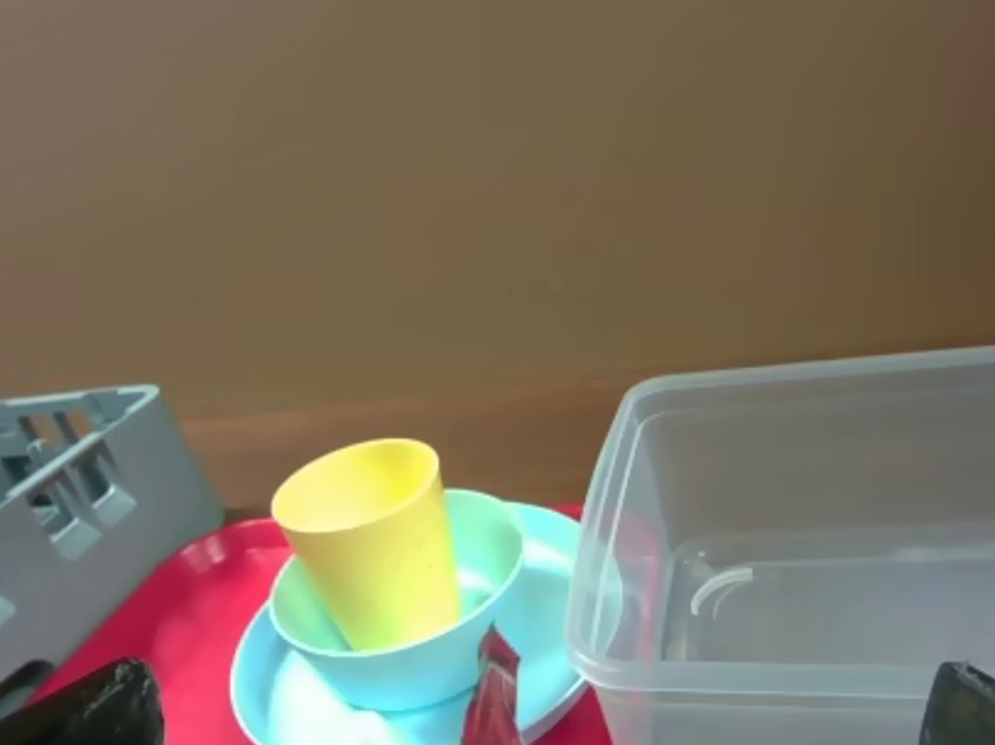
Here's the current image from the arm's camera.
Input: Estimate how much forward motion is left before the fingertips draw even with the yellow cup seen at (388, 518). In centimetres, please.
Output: 20 cm.
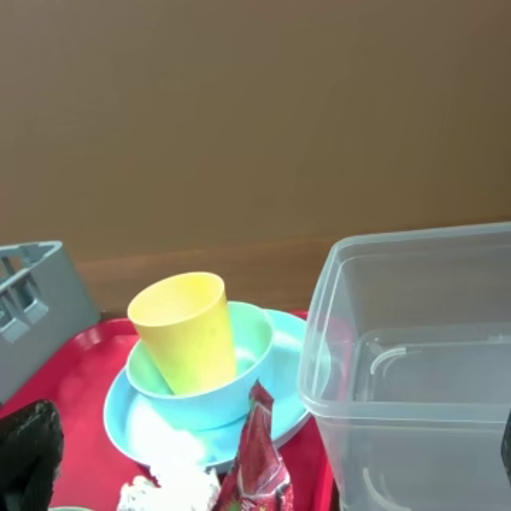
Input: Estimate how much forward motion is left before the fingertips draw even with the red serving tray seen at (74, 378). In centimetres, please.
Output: 28 cm.
